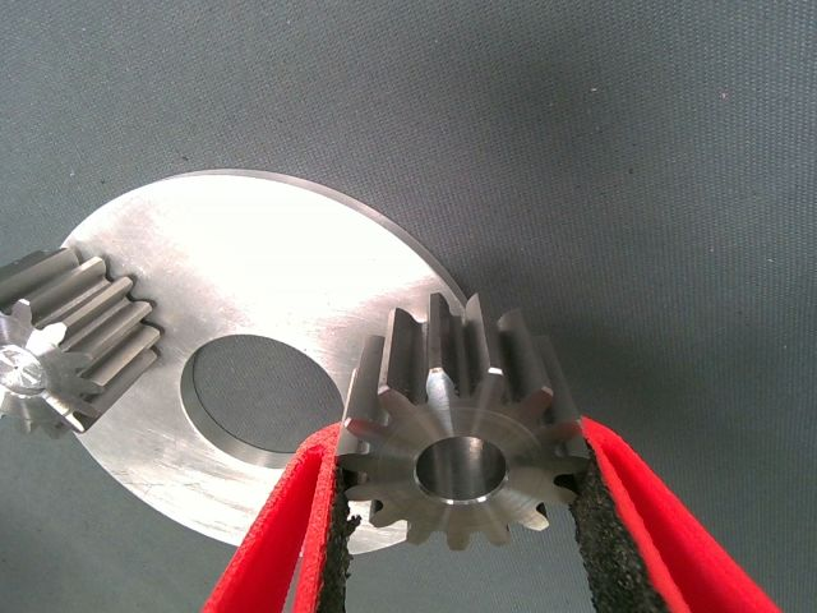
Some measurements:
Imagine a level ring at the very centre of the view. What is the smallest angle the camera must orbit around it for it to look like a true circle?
About 28 deg.
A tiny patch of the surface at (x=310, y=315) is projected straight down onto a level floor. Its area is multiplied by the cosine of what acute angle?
About 2 deg.
